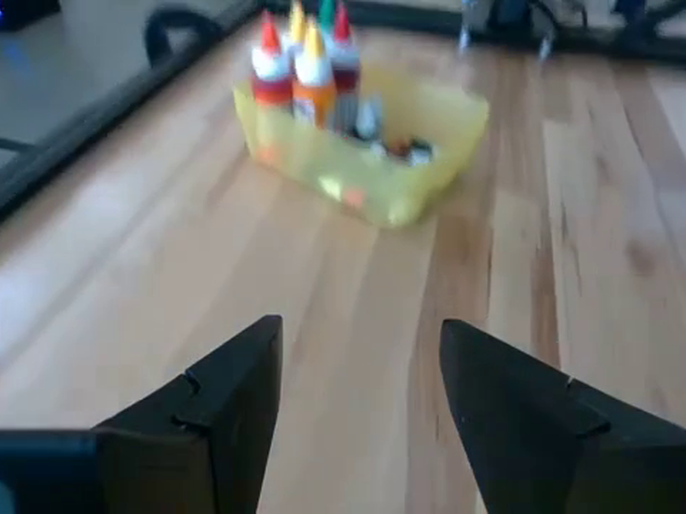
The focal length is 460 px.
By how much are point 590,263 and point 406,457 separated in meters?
0.214

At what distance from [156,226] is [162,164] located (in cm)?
8.6

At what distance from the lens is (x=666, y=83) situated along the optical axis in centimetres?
58.6

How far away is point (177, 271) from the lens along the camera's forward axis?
32.7 cm

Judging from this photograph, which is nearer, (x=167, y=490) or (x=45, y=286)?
(x=167, y=490)

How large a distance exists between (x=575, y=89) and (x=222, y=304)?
0.501m

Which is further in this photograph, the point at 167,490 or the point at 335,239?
the point at 335,239

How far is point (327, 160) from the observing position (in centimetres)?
36.0

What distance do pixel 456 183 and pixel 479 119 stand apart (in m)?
0.061

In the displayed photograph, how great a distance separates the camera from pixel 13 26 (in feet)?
9.298

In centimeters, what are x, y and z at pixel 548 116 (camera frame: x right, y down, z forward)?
(22.4, -15.4, 51.3)

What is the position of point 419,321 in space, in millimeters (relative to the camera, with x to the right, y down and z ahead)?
(50, 43, 306)

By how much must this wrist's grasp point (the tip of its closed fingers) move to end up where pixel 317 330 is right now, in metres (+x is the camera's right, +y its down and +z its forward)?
(-0.023, 0.027, 0.187)

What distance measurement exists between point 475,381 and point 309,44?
0.328 metres

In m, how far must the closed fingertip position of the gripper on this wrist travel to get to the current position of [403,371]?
0.178

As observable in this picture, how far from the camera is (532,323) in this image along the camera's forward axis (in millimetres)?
309

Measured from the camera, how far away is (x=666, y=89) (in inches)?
22.55

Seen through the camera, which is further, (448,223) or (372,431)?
(448,223)

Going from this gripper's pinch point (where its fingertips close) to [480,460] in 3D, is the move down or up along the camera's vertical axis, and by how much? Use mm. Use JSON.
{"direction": "down", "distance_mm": 18}

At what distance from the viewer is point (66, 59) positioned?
2.566 meters

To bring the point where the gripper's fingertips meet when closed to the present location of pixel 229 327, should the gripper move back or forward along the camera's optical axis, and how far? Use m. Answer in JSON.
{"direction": "forward", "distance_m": 0.185}

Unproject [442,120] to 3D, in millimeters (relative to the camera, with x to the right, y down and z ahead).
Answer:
(88, -122, 418)

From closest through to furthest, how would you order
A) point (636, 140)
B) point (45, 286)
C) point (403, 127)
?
1. point (45, 286)
2. point (403, 127)
3. point (636, 140)

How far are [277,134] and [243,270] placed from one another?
0.403 ft

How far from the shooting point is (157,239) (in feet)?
1.143

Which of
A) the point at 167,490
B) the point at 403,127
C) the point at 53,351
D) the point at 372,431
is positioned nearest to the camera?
the point at 167,490

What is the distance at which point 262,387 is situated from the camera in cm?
8.1
